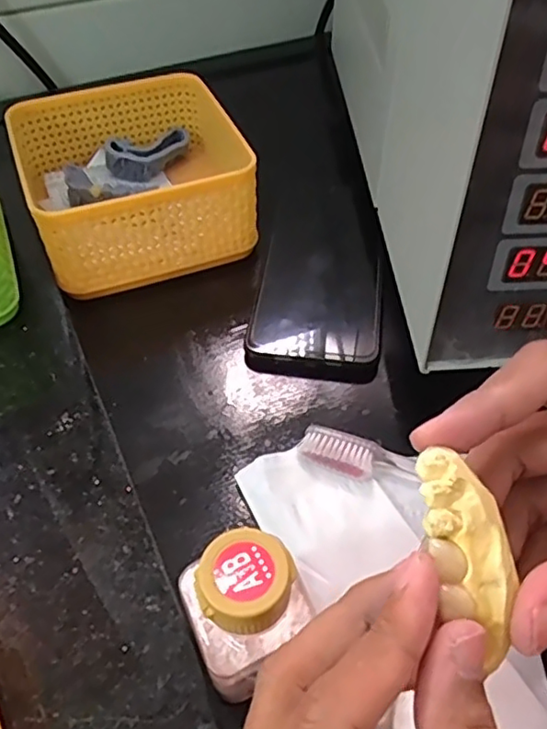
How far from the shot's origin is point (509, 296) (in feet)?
0.900

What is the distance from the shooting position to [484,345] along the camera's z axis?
0.951 feet

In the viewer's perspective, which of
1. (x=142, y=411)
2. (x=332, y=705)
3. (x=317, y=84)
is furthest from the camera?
(x=317, y=84)

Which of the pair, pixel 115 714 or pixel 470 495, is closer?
pixel 470 495

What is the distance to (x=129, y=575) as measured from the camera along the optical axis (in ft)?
0.782

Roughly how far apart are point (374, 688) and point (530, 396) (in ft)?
0.285

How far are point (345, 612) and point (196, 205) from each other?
0.254m

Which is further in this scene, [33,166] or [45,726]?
[33,166]

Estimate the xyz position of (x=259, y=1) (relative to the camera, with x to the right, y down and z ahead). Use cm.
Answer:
(-1.5, -40.2, 67.9)

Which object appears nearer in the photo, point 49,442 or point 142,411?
point 49,442

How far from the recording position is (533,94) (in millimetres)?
217

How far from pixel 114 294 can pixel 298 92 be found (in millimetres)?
331

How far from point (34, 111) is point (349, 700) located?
39.7 cm

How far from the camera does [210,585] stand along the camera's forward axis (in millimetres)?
187

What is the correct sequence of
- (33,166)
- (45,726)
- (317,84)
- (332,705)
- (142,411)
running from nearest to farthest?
(332,705) → (45,726) → (142,411) → (33,166) → (317,84)

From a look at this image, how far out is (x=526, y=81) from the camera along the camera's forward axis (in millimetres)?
214

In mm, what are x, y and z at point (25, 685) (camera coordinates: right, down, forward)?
(-88, 114, 212)

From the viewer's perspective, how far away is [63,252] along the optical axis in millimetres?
343

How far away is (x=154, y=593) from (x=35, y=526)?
60mm

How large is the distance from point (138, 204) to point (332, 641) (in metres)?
0.256

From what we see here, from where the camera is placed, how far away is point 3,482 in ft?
0.869

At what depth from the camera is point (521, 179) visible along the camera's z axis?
23.9cm

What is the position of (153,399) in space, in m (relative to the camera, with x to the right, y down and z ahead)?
(-0.064, 0.019, 0.323)
